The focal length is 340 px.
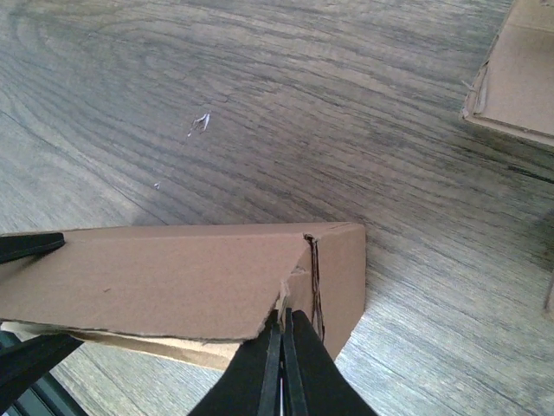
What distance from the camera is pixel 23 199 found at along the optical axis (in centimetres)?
33.2

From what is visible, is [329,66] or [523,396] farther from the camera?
[329,66]

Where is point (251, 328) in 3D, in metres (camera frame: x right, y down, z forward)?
(-0.006, 0.028, 0.078)

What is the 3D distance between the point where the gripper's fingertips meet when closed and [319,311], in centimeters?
2.5

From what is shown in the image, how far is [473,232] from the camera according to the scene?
0.173 meters

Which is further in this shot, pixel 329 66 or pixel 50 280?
pixel 329 66

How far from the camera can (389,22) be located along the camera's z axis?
19.6cm

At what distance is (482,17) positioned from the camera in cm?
17.6

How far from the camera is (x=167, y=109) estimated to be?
10.29 inches

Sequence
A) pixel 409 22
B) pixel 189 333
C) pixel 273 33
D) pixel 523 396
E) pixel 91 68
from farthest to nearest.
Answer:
pixel 91 68, pixel 273 33, pixel 409 22, pixel 523 396, pixel 189 333

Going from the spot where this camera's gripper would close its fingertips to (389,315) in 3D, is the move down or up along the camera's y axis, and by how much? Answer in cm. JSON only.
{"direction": "down", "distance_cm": 2.6}

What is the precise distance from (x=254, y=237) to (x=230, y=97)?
0.149 meters

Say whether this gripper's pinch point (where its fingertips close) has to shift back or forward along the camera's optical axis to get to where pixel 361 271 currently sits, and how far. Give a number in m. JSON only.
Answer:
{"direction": "forward", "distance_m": 0.084}

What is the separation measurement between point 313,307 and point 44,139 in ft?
1.093

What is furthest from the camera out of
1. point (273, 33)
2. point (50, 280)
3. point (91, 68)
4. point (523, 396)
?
point (91, 68)

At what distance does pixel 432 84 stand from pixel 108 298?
18.7 cm

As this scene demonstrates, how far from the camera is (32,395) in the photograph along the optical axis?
308 mm

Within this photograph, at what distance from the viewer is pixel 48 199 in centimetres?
31.6

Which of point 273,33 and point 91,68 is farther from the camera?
point 91,68

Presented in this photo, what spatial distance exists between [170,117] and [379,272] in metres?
0.188

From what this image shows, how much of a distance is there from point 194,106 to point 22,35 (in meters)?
0.248

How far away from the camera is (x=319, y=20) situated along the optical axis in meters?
0.214

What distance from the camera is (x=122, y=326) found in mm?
92

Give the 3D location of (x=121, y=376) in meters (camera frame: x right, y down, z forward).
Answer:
(-0.122, 0.134, 0.266)

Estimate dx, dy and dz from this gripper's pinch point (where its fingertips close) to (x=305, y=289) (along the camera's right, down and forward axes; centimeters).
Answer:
(0.8, -0.9, 0.8)

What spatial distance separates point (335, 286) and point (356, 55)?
144 mm

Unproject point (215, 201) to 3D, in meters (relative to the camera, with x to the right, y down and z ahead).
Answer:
(-0.042, -0.005, 0.239)
